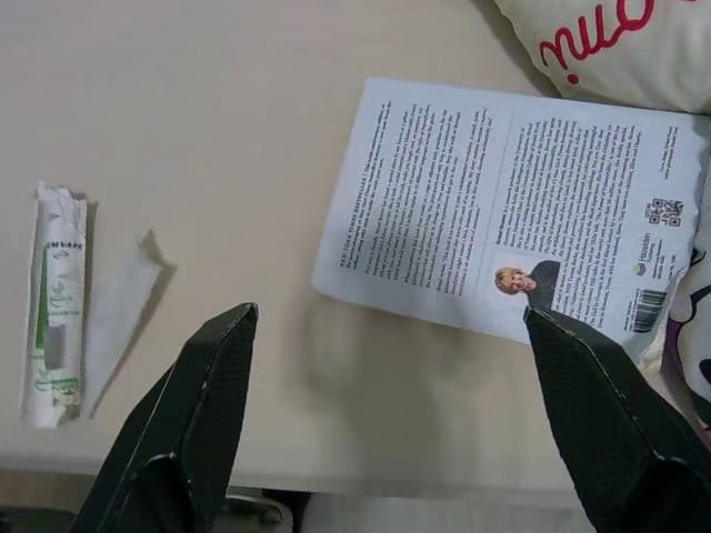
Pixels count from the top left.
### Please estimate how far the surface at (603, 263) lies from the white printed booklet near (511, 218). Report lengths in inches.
Somewhere around 2.0 in.

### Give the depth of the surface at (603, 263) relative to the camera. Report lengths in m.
0.224 m or so.

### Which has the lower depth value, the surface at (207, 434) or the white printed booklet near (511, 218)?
Should be the surface at (207, 434).

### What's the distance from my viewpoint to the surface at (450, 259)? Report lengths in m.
Maybe 0.242 m.

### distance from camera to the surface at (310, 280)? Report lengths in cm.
It's roughly 26.6 cm from the lens.

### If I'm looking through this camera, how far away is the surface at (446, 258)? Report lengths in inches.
Close to 9.6 in.

